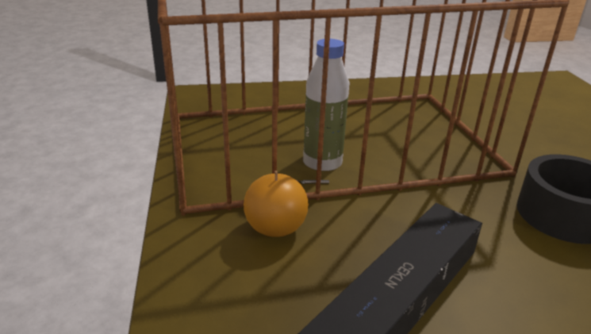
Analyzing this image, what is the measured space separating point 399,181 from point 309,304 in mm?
205

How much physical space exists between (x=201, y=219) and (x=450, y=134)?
285mm

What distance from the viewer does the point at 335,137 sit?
1.936 feet

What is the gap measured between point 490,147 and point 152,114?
1957 mm

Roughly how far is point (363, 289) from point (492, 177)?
0.28 m

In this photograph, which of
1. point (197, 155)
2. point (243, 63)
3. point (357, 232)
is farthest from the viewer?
point (243, 63)

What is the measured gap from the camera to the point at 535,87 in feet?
2.79

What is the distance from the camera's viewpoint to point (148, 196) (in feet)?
5.92

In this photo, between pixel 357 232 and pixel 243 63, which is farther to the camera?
pixel 243 63

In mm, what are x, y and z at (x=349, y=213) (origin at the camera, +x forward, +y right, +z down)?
(541, 58, 49)

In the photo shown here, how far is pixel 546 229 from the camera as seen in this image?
0.52 meters

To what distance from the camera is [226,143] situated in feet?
1.62

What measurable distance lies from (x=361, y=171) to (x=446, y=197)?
10.4 centimetres

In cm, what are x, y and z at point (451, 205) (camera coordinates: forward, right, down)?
(55.9, 17.2, 4.2)

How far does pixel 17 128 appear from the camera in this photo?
2206 mm

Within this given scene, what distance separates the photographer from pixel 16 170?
1.92 metres

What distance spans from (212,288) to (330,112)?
0.788ft

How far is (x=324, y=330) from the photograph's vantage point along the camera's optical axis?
361mm

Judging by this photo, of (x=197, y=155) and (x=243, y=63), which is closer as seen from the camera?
(x=197, y=155)

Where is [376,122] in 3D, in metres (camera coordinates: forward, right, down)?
(0.725, 0.116, -0.064)

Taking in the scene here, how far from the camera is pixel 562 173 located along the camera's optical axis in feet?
1.86

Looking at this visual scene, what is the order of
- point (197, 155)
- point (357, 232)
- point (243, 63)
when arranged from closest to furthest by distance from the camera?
point (357, 232), point (197, 155), point (243, 63)
